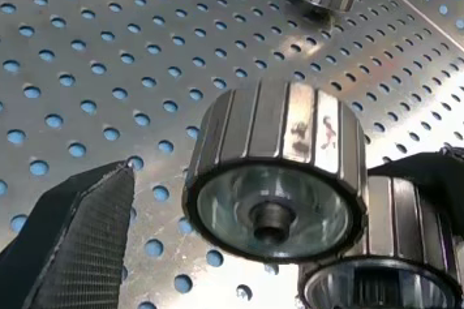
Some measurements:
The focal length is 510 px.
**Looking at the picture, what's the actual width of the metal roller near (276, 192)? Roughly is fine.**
3 centimeters

